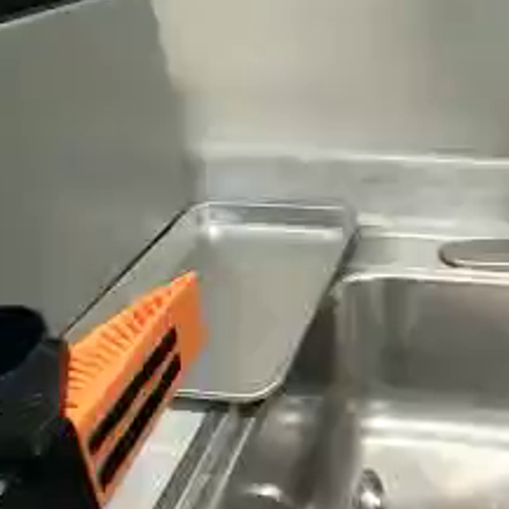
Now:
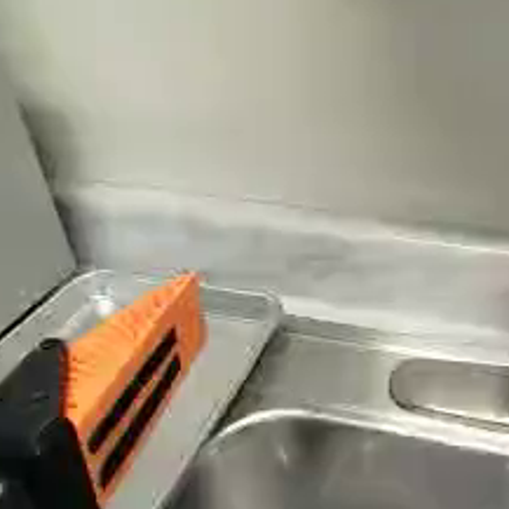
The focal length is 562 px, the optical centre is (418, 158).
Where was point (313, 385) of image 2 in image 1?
[388, 260]
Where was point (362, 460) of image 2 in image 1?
[427, 303]
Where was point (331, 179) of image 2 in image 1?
[386, 121]
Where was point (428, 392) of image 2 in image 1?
[468, 256]
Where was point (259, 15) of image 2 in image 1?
[340, 4]
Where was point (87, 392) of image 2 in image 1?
on the gripper
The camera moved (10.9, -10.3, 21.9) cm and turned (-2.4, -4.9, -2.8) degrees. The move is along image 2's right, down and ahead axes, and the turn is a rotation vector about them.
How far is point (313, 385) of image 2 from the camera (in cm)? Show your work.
Same point in image 1: (388, 260)
Lens distortion: small
Without the rotation = (388, 260) rotated by (2.4, 4.9, 2.8) degrees = (432, 235)
Disparity in y = 235 - 385 = -150 px
Pixels from centre = 235 - 158 = 77 px
Depth = (focal length * move down - pixels from centre * move ahead) / disparity = (562 * (-10.3) - 77 * 21.9) / (-150) = (-5788.6 - 1686.3) / (-150) = -7474.9 / (-150) = 49.8 cm
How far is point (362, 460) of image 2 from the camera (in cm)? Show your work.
Same point in image 1: (427, 303)
Lens distortion: small
Without the rotation = (427, 303) rotated by (2.4, 4.9, 2.8) degrees = (468, 280)
Disparity in y = 280 - 460 = -180 px
Pixels from centre = 280 - 158 = 122 px
Depth = (focal length * move down - pixels from centre * move ahead) / disparity = (562 * (-10.3) - 122 * 21.9) / (-180) = (-5788.6 - 2671.8) / (-180) = -8460.4 / (-180) = 47.0 cm
